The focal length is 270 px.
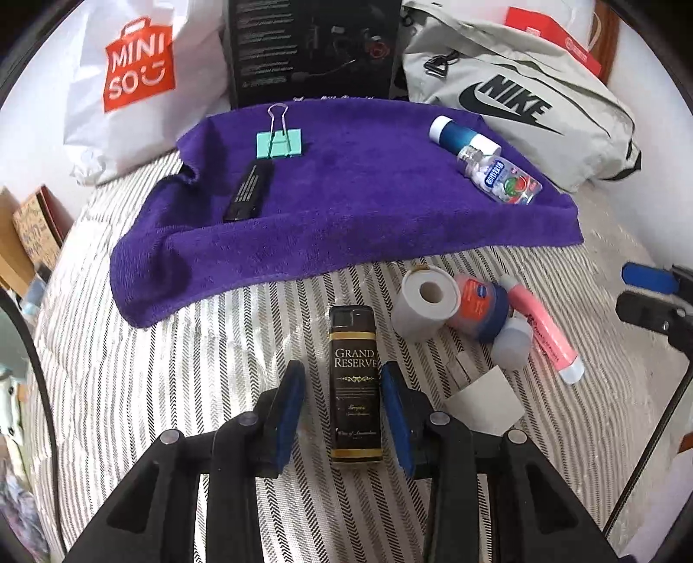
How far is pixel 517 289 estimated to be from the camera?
0.467 feet

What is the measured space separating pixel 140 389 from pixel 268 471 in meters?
0.10

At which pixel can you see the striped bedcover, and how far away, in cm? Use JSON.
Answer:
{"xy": [173, 390], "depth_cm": 11.5}

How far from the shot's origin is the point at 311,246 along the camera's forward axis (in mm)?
137

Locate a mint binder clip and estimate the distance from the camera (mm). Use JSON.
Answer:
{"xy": [280, 143], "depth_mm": 207}

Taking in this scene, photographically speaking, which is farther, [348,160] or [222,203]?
[348,160]

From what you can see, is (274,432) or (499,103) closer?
(274,432)

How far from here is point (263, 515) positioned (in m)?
0.09

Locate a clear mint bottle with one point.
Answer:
(503, 178)

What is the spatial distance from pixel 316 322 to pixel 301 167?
14.1 cm

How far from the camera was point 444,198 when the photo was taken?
194 millimetres

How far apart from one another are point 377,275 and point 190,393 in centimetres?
12.4

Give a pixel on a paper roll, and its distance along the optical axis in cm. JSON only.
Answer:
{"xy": [427, 303], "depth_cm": 11.6}

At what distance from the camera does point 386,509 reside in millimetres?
92

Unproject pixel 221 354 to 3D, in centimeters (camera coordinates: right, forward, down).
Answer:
(-6.3, 12.7, 2.8)

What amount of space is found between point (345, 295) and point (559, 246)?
21.2cm

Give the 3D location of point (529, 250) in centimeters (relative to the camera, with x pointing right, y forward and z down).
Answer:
(15.6, 17.9, -4.2)

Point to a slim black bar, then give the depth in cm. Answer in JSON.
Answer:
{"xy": [249, 191], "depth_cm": 17.0}

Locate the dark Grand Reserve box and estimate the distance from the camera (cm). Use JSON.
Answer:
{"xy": [355, 386], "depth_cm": 11.4}

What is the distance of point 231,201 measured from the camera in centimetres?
16.6

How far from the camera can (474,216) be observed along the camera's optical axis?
145 millimetres

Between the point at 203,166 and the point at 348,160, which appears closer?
the point at 203,166

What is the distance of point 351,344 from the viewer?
0.12m
